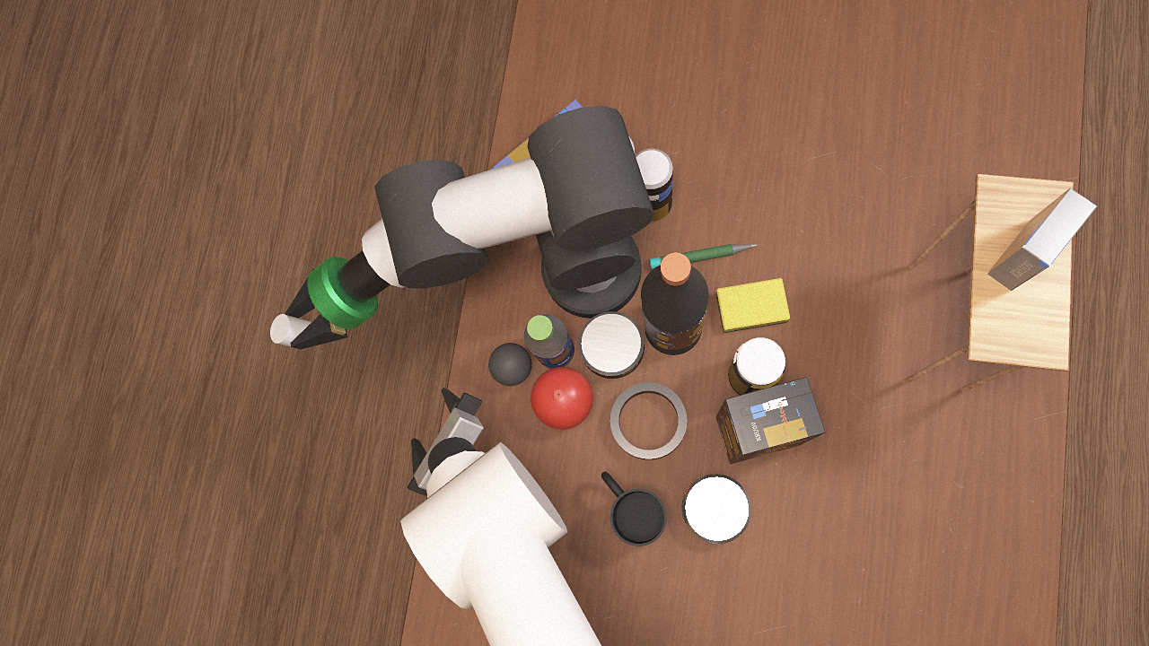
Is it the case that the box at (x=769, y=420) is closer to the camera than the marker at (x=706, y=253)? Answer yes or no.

Yes

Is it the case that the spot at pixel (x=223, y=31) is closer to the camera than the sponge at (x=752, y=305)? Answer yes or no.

No

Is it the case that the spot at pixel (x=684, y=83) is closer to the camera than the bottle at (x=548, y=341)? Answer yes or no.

No

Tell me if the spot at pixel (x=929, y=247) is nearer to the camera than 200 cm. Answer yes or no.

Yes

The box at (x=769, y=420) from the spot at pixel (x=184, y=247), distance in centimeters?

153.7 cm

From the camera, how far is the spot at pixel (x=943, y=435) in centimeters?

112.8 cm

